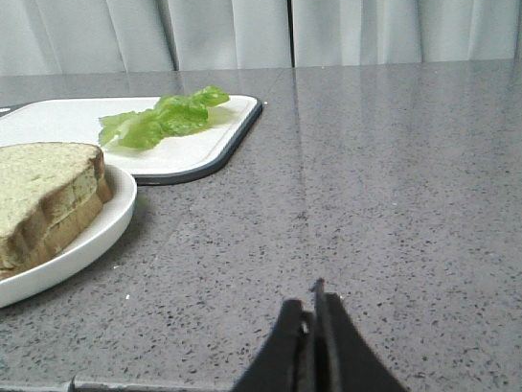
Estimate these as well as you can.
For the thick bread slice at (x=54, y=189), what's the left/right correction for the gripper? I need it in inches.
Left by 6.2 in.
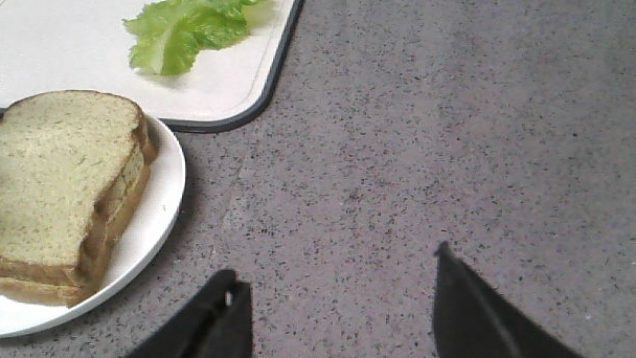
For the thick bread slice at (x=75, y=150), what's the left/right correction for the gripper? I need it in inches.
Left by 6.6 in.
